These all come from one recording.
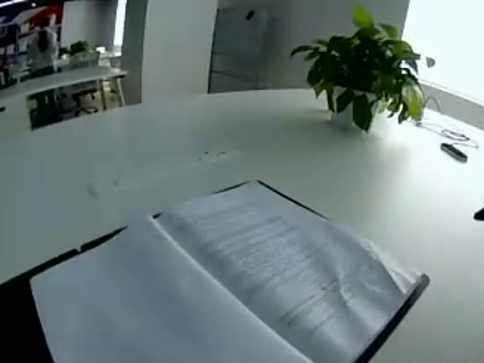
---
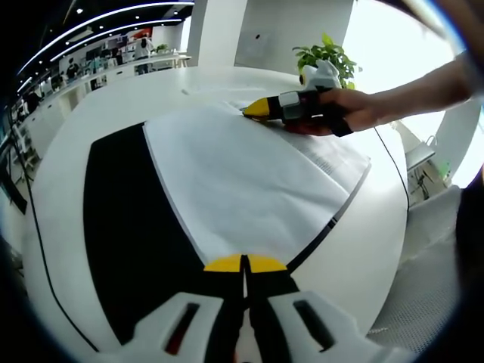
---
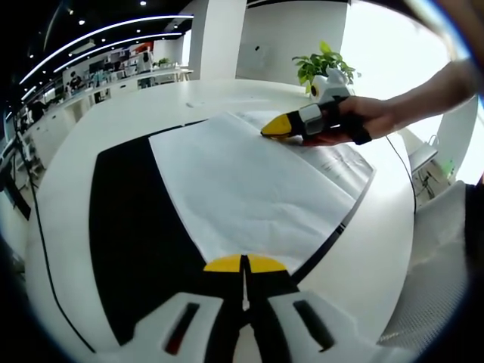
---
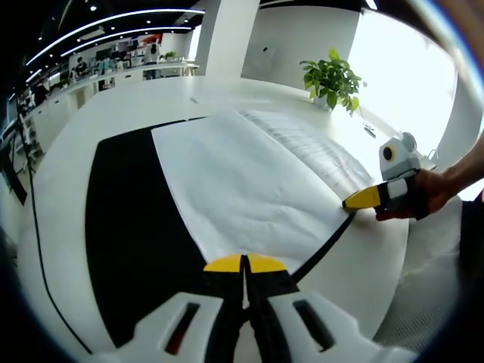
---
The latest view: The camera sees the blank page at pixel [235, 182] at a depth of 0.183 m.
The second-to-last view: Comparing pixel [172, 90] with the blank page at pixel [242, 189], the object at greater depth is pixel [172, 90].
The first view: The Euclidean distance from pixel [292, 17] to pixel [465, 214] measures 2.909 m.
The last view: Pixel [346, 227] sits 0.166 m from the camera.
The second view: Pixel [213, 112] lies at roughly 0.283 m from the camera.
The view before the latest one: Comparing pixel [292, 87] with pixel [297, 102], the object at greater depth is pixel [292, 87].
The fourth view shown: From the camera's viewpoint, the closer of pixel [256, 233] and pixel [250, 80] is pixel [256, 233].
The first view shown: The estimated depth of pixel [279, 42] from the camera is 2.997 m.
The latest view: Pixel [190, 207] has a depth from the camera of 0.147 m.
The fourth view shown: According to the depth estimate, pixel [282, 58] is 2.296 m from the camera.
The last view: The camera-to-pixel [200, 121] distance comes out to 0.282 m.
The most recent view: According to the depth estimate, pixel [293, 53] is 2.101 m from the camera.
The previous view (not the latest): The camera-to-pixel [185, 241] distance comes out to 0.125 m.
